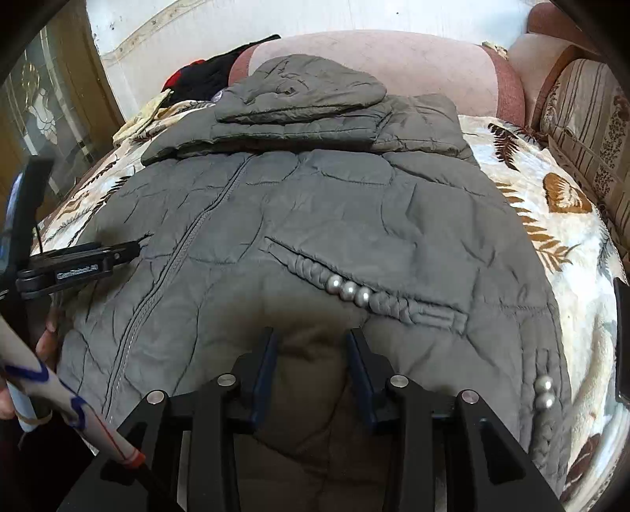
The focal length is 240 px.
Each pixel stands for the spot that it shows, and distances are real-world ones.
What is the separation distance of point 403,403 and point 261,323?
8.3 cm

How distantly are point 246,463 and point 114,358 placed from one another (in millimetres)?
113

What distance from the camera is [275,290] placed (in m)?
0.138

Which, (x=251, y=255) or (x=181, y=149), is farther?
(x=181, y=149)

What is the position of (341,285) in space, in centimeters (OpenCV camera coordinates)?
(1.7, 0.8, 13.6)

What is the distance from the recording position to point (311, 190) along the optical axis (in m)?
0.196

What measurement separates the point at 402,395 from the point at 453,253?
0.341 feet

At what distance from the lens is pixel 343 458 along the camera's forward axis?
8.2cm

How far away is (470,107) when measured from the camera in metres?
0.371

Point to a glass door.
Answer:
(43,110)

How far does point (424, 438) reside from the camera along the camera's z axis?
1.91 inches

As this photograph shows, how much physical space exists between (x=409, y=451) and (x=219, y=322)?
11.3 cm

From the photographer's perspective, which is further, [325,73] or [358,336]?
[325,73]

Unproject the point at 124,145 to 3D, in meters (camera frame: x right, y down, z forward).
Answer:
(-0.646, -0.438, 0.561)

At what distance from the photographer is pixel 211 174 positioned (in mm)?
251

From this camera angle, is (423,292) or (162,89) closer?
(423,292)

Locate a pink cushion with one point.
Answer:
(414, 67)

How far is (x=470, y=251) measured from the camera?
0.431 ft

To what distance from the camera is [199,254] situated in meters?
0.166
